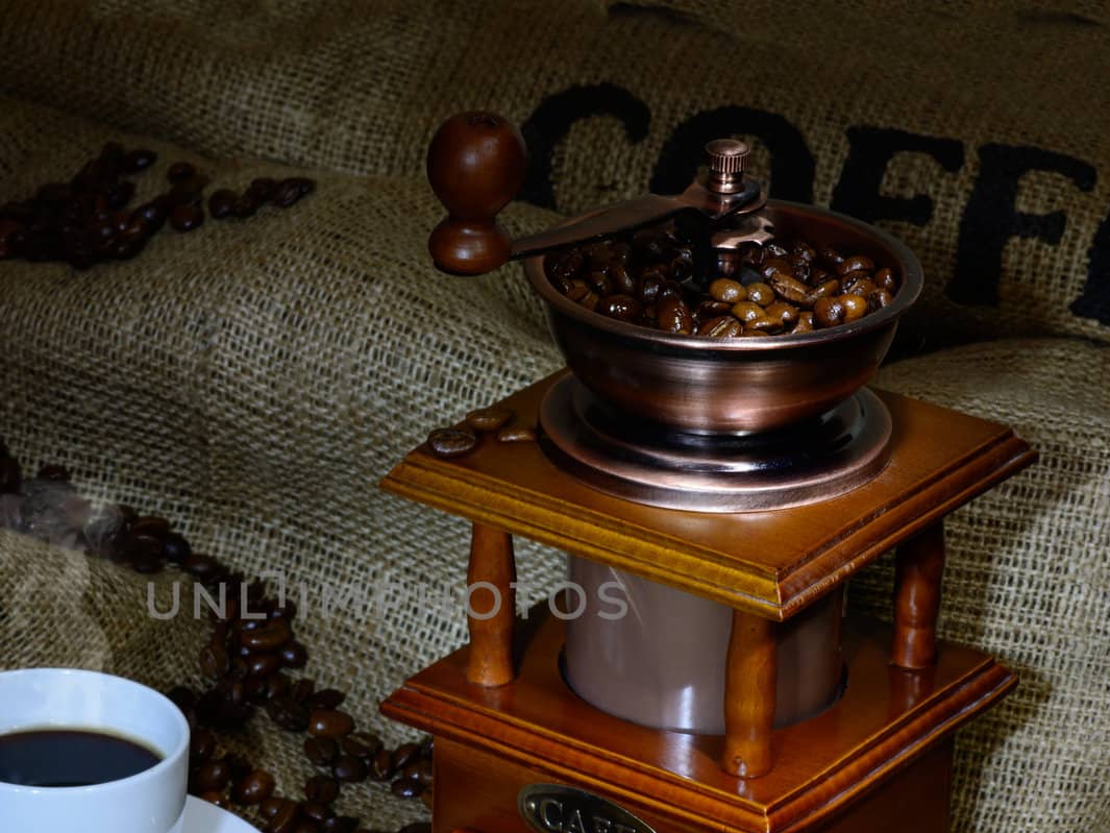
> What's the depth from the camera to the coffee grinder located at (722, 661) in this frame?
0.877 meters
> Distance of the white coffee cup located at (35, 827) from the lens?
0.878 meters
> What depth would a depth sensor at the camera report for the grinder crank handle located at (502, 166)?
0.822 meters
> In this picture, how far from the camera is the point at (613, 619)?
0.886 meters
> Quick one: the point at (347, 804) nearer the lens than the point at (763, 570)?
No
